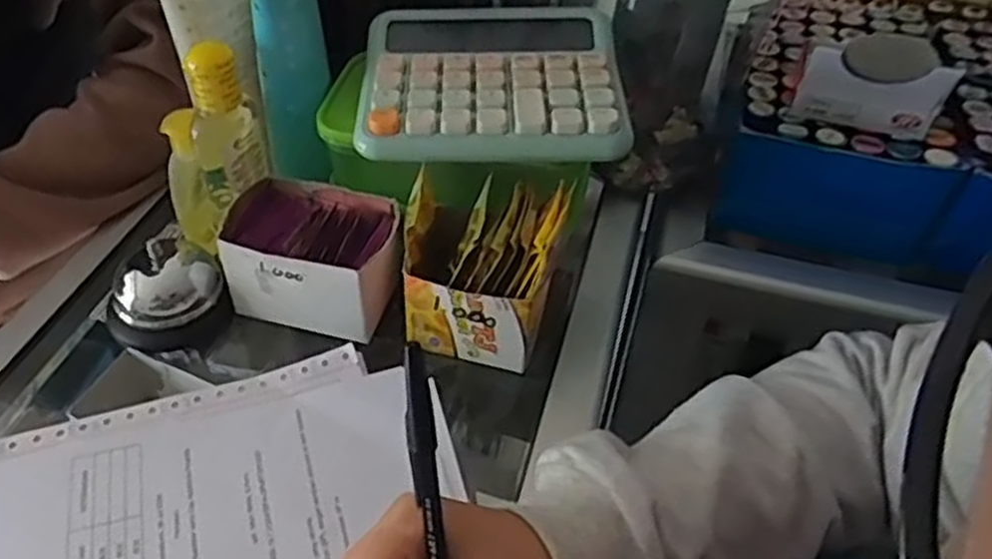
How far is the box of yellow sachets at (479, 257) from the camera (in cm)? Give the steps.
Edges: (494, 175), (452, 359)
Real size: about 10.8 cm
Size in pixels = sqrt((494 - 452)^2 + (359 - 175)^2) = 189 px
Focal length: about 770 px
Depth = focal length * real size / size in pixels = 770 * 10.8 / 189 = 44.0 cm
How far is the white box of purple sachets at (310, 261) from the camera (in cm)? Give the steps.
Edges: (220, 236), (398, 277)
Real size: about 11.3 cm
Size in pixels = sqrt((398 - 220)^2 + (277 - 236)^2) = 183 px
Depth = focal length * real size / size in pixels = 770 * 11.3 / 183 = 47.5 cm
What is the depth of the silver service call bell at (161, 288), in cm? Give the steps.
Edges: (123, 345), (211, 257)
Real size: about 7.7 cm
Size in pixels = sqrt((211 - 123)^2 + (345 - 257)^2) = 124 px
Depth = focal length * real size / size in pixels = 770 * 7.7 / 124 = 47.8 cm
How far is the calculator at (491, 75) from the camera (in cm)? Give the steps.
Edges: (361, 91), (624, 91)
Real size: about 15.4 cm
Size in pixels = 624 - 361 = 263 px
Depth = focal length * real size / size in pixels = 770 * 15.4 / 263 = 45.1 cm
